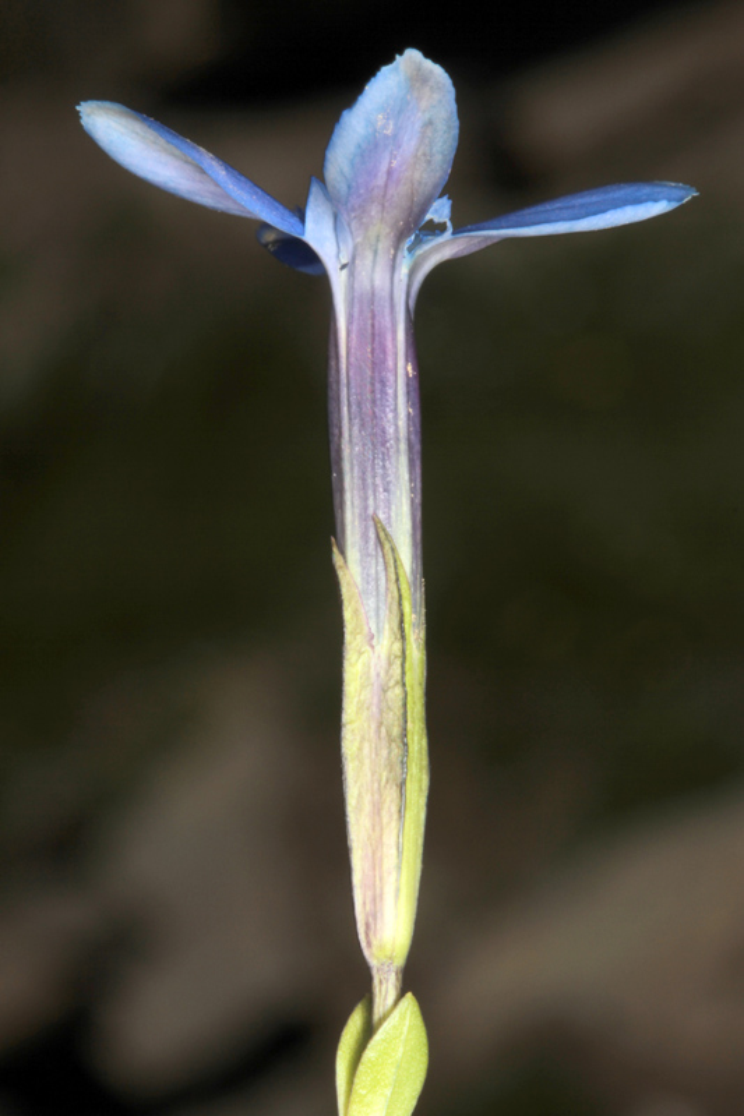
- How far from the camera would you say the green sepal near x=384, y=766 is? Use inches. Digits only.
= 1.9
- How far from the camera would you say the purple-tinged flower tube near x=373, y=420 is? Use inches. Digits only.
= 2.0
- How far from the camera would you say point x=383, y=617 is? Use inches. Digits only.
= 2.0
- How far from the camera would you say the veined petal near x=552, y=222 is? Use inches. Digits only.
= 1.9
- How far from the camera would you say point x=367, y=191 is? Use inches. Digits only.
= 2.0
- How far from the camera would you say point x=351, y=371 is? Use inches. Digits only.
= 2.1
